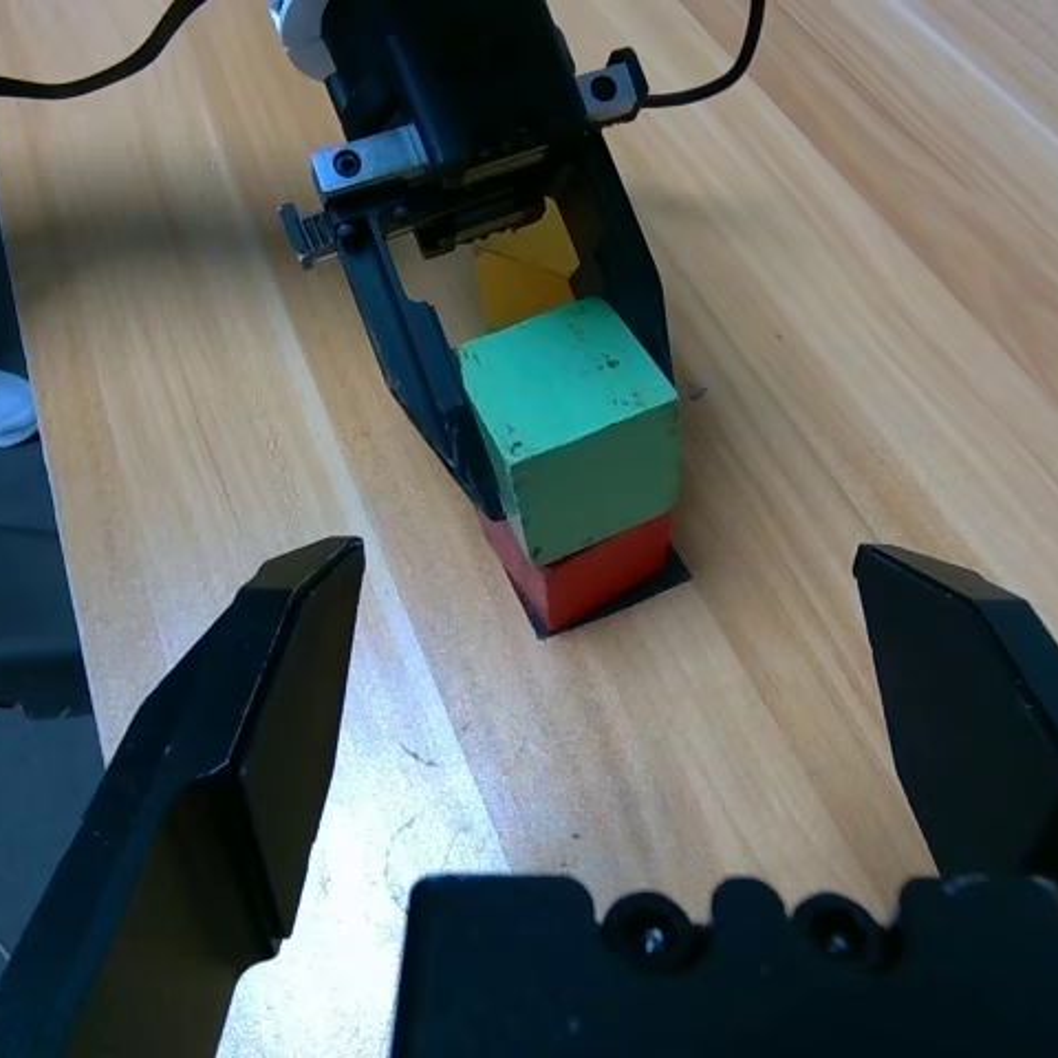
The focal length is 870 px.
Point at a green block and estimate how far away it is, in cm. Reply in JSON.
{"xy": [574, 430], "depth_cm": 18.6}
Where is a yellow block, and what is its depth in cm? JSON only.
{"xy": [527, 274], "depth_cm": 27.2}
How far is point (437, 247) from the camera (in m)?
0.233
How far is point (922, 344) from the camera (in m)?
0.293
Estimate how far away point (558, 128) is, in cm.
19.7
